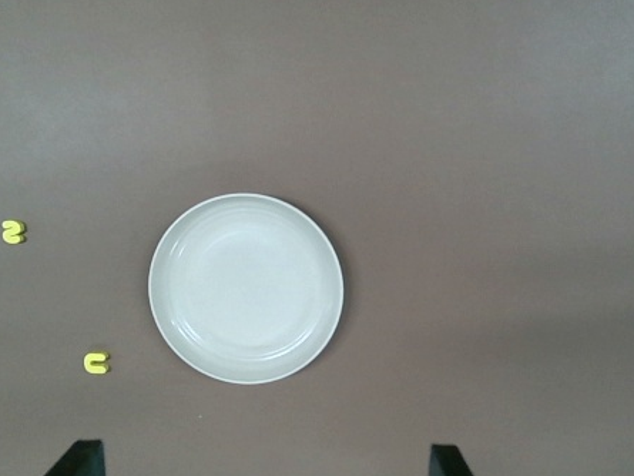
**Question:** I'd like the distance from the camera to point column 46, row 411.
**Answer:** Somewhere near 24.1 inches.

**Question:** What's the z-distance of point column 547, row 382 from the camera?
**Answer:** 23.0 inches.

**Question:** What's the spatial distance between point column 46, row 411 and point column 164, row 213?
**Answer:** Somewhere around 10.6 inches.

